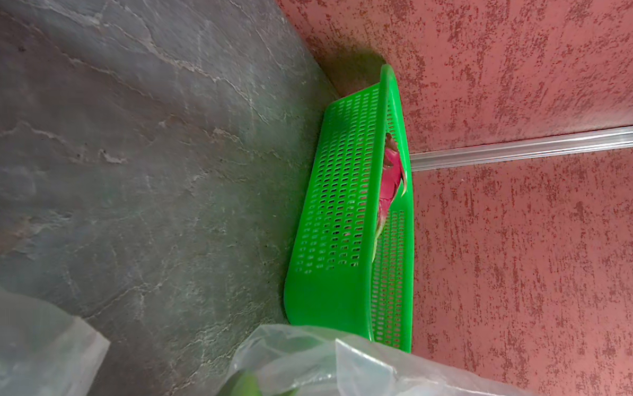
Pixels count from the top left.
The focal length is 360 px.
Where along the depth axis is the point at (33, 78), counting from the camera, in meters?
It's roughly 0.168 meters from the lens.

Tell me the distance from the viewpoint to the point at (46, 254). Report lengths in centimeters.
That's 16.2 centimeters.

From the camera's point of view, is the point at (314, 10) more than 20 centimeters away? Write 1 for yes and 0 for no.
1

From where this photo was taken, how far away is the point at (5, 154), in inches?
I'd say 6.0 inches.

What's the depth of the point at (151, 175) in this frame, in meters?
Roughly 0.219 meters from the viewpoint.

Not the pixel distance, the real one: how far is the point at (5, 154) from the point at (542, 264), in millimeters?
Roughly 876 millimeters in a straight line.

